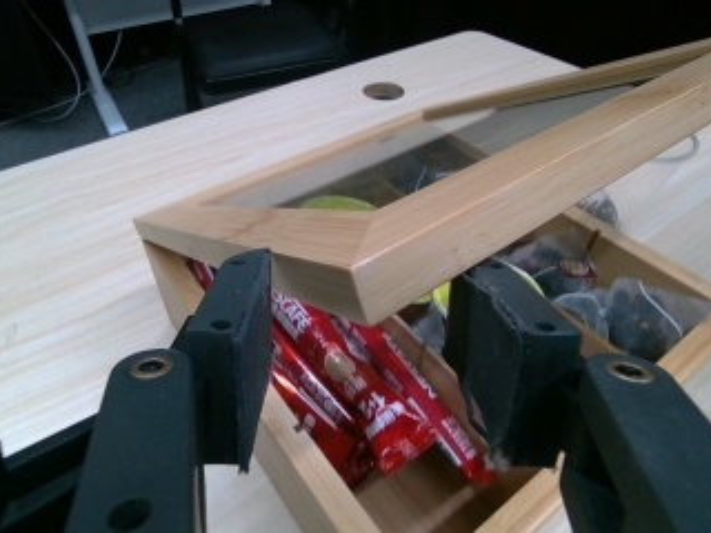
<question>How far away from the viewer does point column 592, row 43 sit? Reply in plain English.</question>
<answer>The distance from the camera to point column 592, row 43 comes out to 47 inches.</answer>
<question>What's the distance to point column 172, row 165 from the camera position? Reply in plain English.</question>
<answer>The camera is separated from point column 172, row 165 by 18 inches.</answer>
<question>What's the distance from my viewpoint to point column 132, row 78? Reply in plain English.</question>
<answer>As far as I can tell, point column 132, row 78 is 80 inches from the camera.</answer>
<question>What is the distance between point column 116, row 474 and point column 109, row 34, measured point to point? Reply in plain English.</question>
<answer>The straight-line distance between point column 116, row 474 and point column 109, row 34 is 92 inches.</answer>
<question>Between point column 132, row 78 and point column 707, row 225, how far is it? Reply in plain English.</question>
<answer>The 3D distance between point column 707, row 225 and point column 132, row 78 comes to 87 inches.</answer>
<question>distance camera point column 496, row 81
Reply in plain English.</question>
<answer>Seen from the camera, point column 496, row 81 lies at a depth of 24 inches.</answer>
